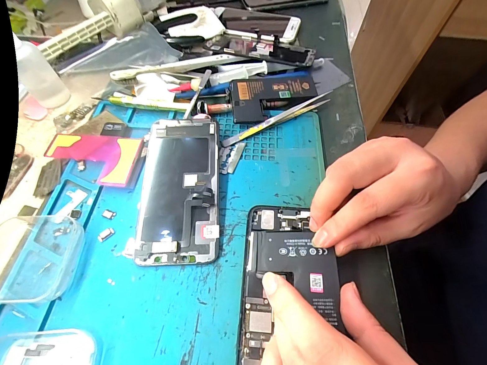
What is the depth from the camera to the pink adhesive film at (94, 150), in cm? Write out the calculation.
Edges: (44, 154), (136, 162)
Real size across the view ≈ 8.9 cm
Apparent size = sqrt((136 - 44)^2 + (162 - 154)^2) = 92 px
Focal length ≈ 250 px
Distance from the camera = focal length * real size / apparent size = 250 * 8.9 / 92 = 24.2 cm
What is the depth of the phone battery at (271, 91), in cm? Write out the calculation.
Edges: (230, 103), (317, 94)
Real size across the view ≈ 9.7 cm
Apparent size = sqrt((317 - 230)^2 + (103 - 94)^2) = 87 px
Distance from the camera = focal length * real size / apparent size = 250 * 9.7 / 87 = 27.9 cm
